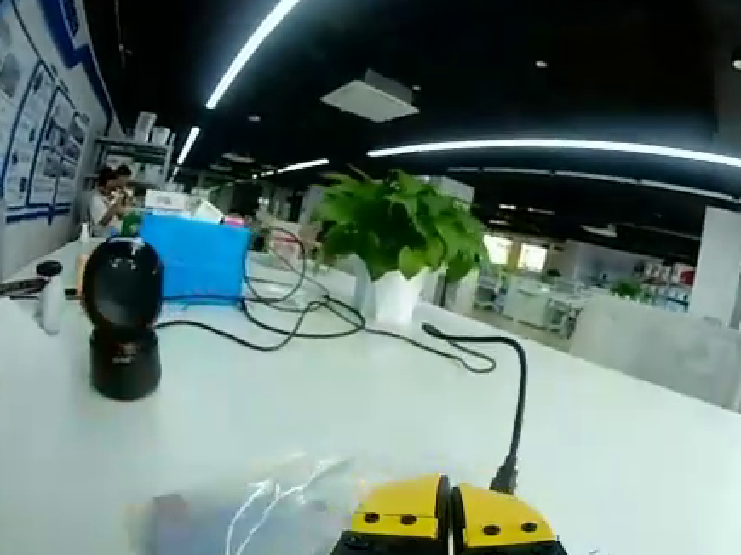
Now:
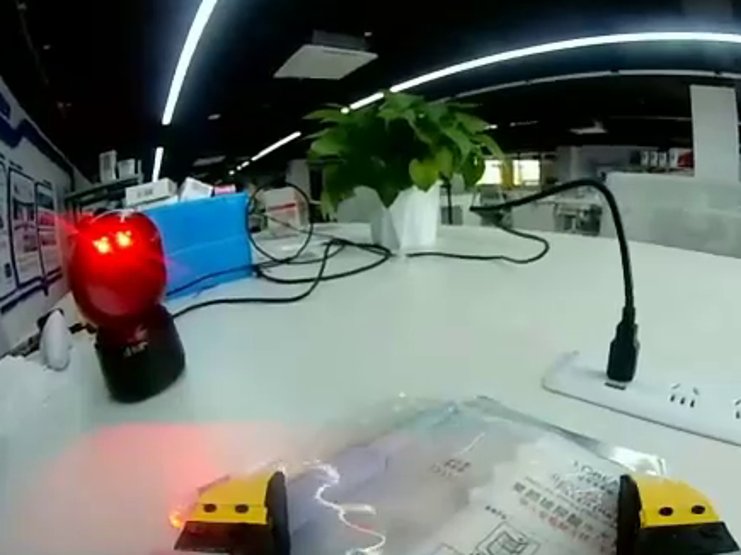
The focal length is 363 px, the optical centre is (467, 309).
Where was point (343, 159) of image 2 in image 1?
[344, 228]
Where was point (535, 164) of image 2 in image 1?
[542, 252]
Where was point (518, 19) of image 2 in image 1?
[558, 110]
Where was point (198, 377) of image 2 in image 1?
[168, 394]
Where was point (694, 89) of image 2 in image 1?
[709, 210]
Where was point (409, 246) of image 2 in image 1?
[383, 322]
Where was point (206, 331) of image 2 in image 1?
[185, 351]
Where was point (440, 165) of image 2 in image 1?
[429, 257]
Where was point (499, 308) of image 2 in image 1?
[430, 413]
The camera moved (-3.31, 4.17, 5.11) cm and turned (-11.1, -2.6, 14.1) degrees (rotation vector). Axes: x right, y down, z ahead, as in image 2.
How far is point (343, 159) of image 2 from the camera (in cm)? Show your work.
Match in image 1: (344, 228)
Lens distortion: too large to triangulate
Estimated depth ≈ 56.0 cm
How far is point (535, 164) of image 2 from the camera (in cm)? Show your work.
Match in image 1: (542, 252)
Lens distortion: too large to triangulate
Estimated depth ≈ 515.6 cm
